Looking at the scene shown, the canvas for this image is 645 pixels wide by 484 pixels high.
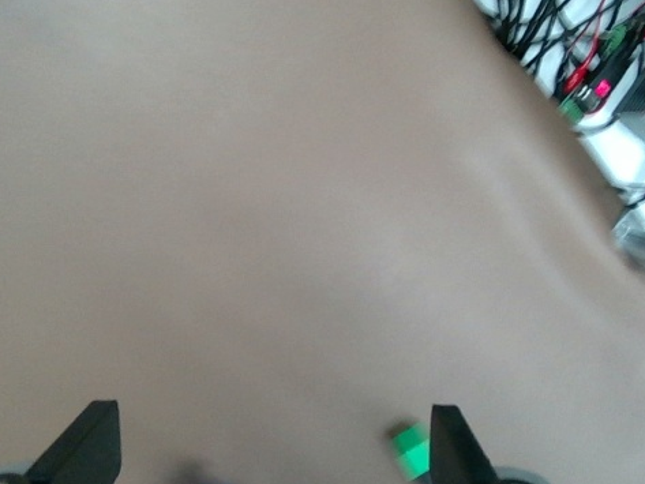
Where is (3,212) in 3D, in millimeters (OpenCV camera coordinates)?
(-288, -27, 466)

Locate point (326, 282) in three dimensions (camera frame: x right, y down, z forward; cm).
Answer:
(0.4, 4.1, 53.6)

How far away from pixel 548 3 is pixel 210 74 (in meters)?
0.331

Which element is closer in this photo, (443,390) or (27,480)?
(27,480)

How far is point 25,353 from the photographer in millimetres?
493

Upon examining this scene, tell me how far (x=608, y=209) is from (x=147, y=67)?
0.499 metres

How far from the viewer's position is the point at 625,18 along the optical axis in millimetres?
530

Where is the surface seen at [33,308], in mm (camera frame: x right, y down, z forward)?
(-271, 63, 487)

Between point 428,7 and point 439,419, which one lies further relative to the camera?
point 428,7

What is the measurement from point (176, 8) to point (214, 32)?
1.48 inches

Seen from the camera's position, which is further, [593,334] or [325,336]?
[593,334]

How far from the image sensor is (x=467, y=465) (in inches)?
4.68

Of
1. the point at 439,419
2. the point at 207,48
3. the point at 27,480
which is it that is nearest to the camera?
the point at 27,480

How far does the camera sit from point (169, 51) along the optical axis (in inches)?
18.32

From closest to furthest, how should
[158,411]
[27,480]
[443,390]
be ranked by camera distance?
1. [27,480]
2. [158,411]
3. [443,390]

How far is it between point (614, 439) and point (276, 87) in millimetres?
553

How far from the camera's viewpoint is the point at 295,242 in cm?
52.3

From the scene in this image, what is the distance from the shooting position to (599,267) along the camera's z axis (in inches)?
23.20

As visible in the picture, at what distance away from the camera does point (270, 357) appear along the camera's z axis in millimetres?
537

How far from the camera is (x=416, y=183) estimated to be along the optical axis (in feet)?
1.758

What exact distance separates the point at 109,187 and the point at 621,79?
1.678 feet

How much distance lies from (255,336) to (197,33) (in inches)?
11.48

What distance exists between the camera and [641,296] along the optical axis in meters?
0.604
